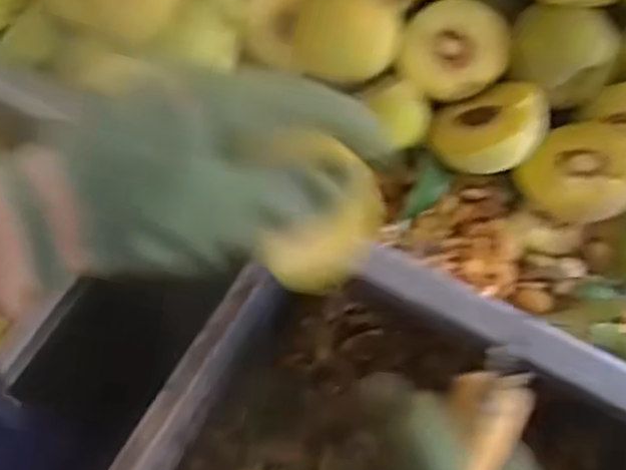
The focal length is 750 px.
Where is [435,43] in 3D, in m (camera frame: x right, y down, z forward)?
(0.066, -0.107, 0.445)

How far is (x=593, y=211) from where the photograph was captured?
0.42 m

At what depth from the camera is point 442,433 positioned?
0.908 feet

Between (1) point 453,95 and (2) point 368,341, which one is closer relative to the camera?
(1) point 453,95

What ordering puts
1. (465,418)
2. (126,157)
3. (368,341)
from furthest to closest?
(368,341) → (465,418) → (126,157)

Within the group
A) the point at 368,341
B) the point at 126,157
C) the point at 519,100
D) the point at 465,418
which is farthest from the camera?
the point at 368,341

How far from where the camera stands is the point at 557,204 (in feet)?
1.39

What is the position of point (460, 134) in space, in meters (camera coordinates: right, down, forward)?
(0.078, -0.054, 0.434)

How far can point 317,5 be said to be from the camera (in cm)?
45.2

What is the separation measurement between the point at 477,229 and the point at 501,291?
0.04 metres

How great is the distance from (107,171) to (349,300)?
16.56 inches

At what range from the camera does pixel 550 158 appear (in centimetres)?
43.6

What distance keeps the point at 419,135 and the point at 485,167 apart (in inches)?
1.58

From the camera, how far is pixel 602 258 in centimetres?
43.5

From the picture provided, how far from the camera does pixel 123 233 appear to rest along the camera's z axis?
25.2cm

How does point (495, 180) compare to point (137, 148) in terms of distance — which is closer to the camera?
point (137, 148)

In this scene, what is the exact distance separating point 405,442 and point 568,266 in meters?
0.20

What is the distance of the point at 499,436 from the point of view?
28.9 cm

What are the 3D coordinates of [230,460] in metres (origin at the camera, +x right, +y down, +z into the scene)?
(-0.065, 0.176, 0.576)

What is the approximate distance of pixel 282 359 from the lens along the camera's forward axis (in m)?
0.62

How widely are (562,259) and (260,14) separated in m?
0.22

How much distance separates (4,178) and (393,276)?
0.21 m
